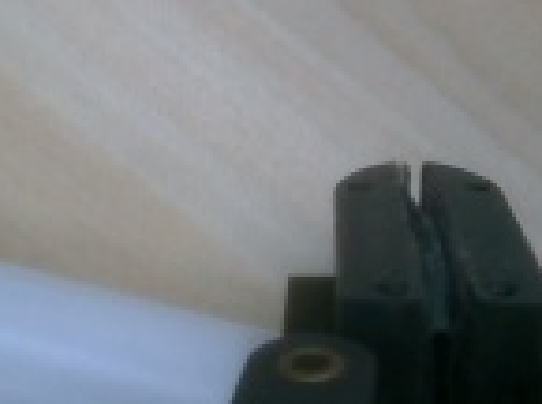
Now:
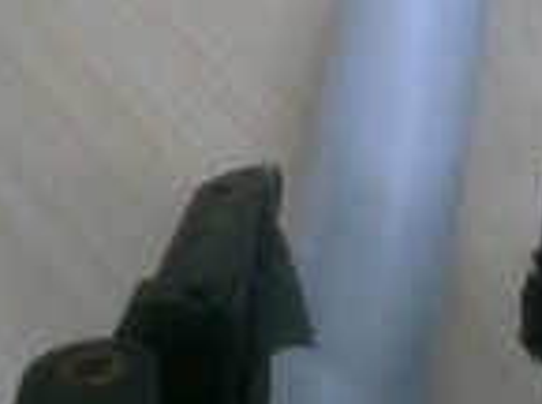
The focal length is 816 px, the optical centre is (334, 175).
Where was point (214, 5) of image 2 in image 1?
out of view
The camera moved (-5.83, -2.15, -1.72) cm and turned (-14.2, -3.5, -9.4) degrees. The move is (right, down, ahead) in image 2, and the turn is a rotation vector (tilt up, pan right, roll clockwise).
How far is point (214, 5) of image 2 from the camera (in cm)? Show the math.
In image 1: out of view, so can't triangulate
Estimated depth ≈ 14.5 cm
